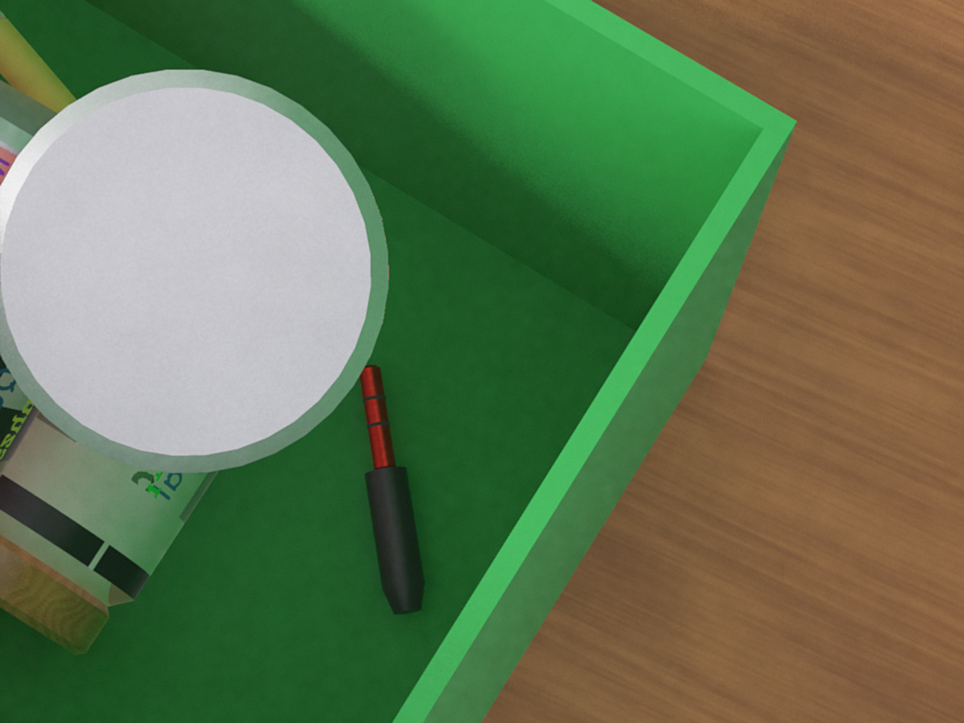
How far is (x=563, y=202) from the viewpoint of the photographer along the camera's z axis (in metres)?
0.65

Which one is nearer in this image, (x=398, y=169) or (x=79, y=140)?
(x=79, y=140)

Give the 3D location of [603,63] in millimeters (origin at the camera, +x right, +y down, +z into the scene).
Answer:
(25, -62, 534)

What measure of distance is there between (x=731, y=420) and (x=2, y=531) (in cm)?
20.8

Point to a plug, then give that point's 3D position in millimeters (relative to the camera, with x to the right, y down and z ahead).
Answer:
[390, 505], at (-25, 39, 705)

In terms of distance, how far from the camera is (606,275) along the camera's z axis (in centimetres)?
68.9

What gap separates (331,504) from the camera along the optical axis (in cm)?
71.8

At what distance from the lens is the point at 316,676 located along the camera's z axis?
0.71 m

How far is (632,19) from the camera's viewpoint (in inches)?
29.55

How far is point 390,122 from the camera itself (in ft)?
2.21

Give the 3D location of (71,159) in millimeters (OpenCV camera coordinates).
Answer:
(-85, -42, 536)

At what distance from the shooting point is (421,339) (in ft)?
2.39

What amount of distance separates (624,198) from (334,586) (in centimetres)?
15.9

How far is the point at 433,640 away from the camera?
0.71 meters

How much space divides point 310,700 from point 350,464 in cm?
6.6

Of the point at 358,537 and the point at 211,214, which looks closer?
the point at 211,214

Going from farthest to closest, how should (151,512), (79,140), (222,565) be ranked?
1. (222,565)
2. (151,512)
3. (79,140)

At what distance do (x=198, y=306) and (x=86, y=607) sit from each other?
0.480 feet
